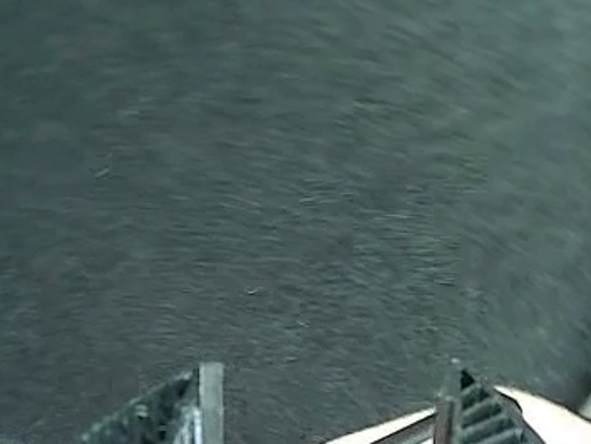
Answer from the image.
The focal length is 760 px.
Is distance camera to point (25,407) smaller than 95 mm? Yes or no?
No

Distance of point (255,42) from the lens in millimetres? Tell me briefly.
Estimated at 178 mm.

Range to point (277,160) in millimetres? Tell me briefly.
It's roughly 187 mm from the lens.

